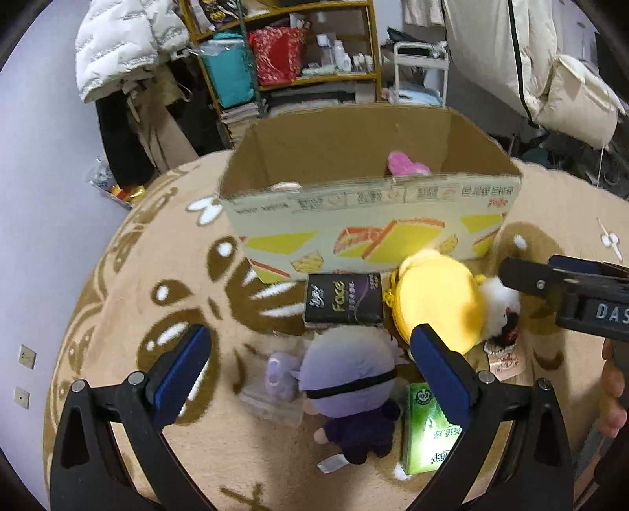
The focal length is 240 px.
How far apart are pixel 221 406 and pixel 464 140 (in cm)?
36.7

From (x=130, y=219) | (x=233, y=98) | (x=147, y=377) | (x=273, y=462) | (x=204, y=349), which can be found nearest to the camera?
(x=147, y=377)

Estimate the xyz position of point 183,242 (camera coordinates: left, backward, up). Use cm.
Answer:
(16.7, -28.6, 1.9)

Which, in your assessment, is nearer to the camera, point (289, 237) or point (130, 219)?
point (289, 237)

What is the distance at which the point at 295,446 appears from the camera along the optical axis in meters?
0.148

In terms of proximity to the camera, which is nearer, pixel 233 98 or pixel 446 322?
pixel 446 322

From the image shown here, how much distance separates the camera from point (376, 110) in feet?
0.742

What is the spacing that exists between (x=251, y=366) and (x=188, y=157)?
40.81 inches

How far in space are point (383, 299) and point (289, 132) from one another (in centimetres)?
20.0

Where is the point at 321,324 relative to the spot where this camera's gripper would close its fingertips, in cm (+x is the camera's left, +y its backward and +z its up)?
(-0.8, -6.1, -2.0)

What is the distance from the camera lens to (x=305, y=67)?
2.575 feet

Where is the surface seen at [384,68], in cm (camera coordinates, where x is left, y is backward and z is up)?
(-29.0, -71.3, 74.0)

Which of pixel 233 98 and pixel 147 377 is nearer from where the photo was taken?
pixel 147 377

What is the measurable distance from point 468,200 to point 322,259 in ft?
0.421

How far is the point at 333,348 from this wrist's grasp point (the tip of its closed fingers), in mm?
41

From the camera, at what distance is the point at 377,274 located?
0.204 metres

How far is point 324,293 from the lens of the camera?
19.8 centimetres

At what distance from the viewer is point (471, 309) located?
0.154m

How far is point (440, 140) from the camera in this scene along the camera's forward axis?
9.71 inches

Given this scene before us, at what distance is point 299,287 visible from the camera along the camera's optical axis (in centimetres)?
23.3

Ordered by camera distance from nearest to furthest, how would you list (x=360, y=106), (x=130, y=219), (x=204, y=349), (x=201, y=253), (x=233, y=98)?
1. (x=204, y=349)
2. (x=360, y=106)
3. (x=201, y=253)
4. (x=130, y=219)
5. (x=233, y=98)

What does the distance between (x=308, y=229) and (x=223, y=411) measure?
17.1 cm

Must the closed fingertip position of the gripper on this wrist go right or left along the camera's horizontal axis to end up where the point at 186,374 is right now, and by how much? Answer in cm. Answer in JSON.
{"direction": "left", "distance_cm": 4.7}

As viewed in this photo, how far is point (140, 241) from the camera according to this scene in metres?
0.308

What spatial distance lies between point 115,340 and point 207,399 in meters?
0.157

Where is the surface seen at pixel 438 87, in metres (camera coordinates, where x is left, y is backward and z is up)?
(-0.649, -0.888, 0.867)

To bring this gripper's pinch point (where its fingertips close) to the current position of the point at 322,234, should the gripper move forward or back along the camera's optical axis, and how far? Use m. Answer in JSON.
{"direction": "forward", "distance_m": 0.047}
